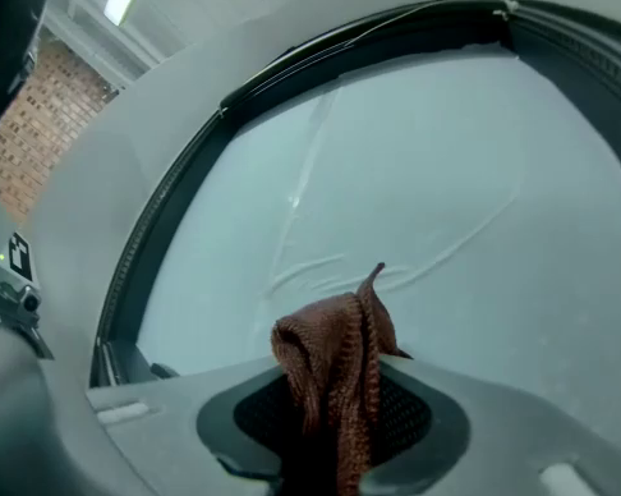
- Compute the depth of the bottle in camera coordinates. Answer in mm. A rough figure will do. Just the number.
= can't see any bottle
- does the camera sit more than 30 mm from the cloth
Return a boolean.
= true
